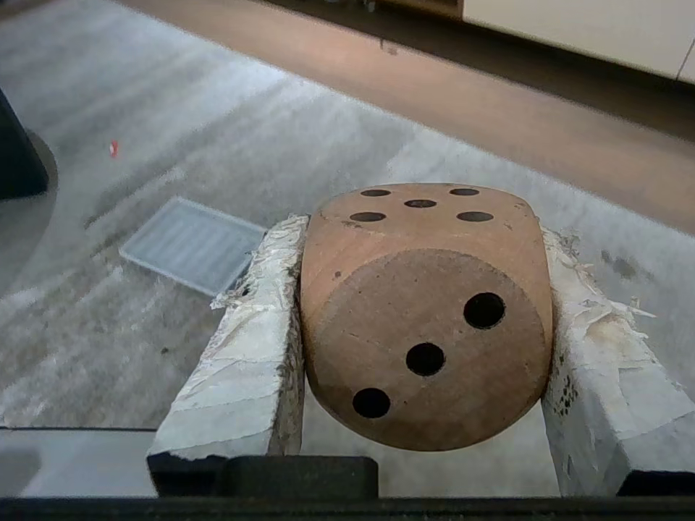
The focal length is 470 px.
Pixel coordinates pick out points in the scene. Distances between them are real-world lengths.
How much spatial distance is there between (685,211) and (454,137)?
533 millimetres

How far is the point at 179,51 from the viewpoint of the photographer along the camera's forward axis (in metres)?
1.555

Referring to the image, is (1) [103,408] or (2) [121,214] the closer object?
(1) [103,408]

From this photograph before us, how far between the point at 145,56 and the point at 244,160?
702mm

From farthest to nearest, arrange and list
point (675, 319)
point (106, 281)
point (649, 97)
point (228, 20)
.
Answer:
point (228, 20)
point (649, 97)
point (106, 281)
point (675, 319)

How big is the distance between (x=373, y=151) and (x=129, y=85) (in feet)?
2.701

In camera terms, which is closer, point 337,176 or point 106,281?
point 106,281

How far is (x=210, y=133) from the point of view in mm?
1242

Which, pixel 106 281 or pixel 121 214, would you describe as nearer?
pixel 106 281

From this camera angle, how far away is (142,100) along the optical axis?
1.383 metres

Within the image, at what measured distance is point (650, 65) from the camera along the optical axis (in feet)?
3.477

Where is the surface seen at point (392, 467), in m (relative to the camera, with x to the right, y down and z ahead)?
(0.067, 0.304, 0.676)

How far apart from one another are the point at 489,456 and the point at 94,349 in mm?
698

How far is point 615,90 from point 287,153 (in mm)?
888

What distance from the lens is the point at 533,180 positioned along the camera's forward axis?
101.7 cm

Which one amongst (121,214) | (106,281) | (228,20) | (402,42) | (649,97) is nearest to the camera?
(106,281)

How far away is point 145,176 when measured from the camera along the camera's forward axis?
1156mm

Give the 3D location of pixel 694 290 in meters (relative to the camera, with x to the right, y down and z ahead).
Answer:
(0.639, 0.055, 0.811)

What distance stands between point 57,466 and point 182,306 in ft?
1.417

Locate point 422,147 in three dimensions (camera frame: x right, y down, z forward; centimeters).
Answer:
(18.4, -27.3, 112.6)

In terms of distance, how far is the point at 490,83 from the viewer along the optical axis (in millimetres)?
1277

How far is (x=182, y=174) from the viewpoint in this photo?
114.7 centimetres

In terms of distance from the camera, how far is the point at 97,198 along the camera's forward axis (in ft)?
3.680
